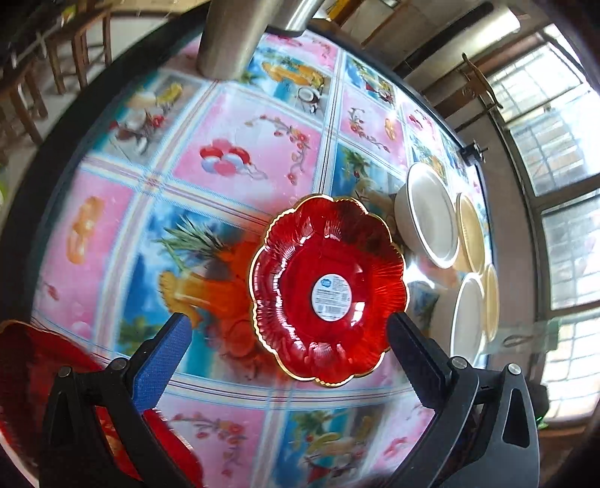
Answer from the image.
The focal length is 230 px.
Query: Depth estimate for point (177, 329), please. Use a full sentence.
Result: The distance between the lens and point (177, 329) is 9.0 centimetres.
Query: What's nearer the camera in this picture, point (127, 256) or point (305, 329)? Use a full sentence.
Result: The nearer to the camera, of point (127, 256) and point (305, 329), is point (127, 256).
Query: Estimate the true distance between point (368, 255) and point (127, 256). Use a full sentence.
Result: distance from point (368, 255) to point (127, 256) is roughly 21.7 centimetres
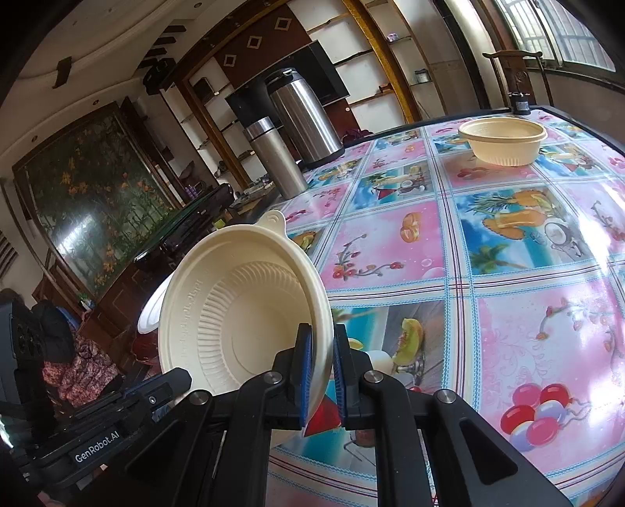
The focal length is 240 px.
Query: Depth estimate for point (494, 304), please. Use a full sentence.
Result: The distance between the lens and point (494, 304) is 13.2 centimetres.
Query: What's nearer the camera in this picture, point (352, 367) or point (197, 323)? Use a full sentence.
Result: The nearer to the camera, of point (352, 367) and point (197, 323), is point (352, 367).
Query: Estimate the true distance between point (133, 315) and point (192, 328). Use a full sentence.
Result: distance from point (133, 315) to point (192, 328) is roughly 289.1 centimetres
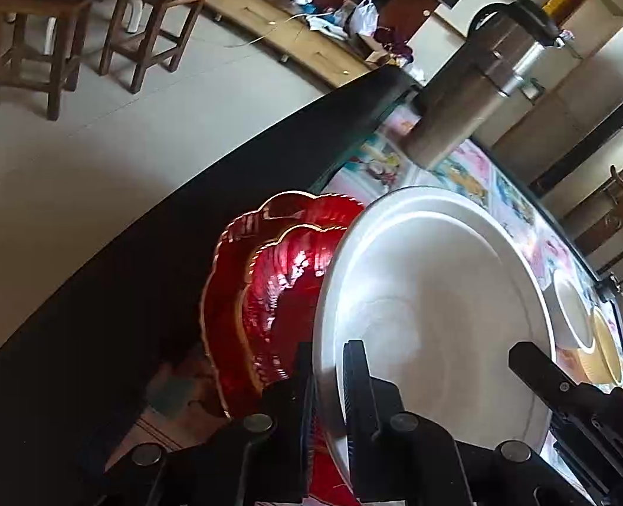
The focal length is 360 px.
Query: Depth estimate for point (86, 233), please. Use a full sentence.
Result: The distance between the lens and point (86, 233) is 93.4 centimetres.
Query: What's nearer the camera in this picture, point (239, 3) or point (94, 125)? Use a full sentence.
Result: The nearer to the camera, of point (239, 3) and point (94, 125), is point (94, 125).
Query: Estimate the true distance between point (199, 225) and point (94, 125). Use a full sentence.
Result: distance from point (199, 225) to point (94, 125) is roughly 127.1 centimetres
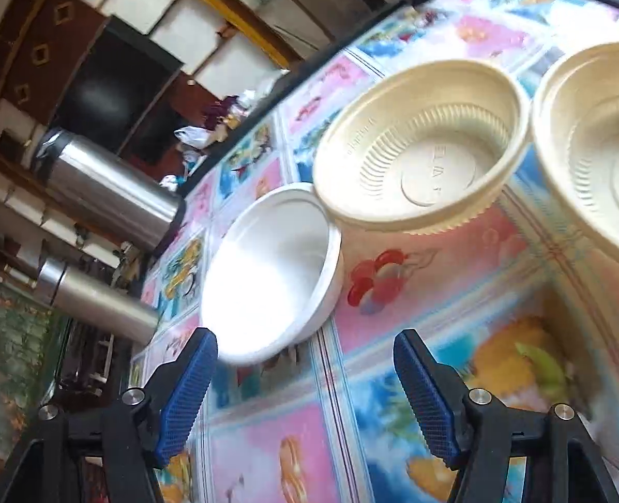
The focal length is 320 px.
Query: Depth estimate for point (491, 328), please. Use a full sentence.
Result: The distance between the lens and point (491, 328) is 13.6 centimetres.
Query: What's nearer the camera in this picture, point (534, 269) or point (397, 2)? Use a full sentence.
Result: The nearer to the camera, of point (534, 269) and point (397, 2), is point (534, 269).
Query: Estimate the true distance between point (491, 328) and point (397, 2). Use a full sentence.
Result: distance from point (491, 328) to point (397, 2) is roughly 51.1 centimetres
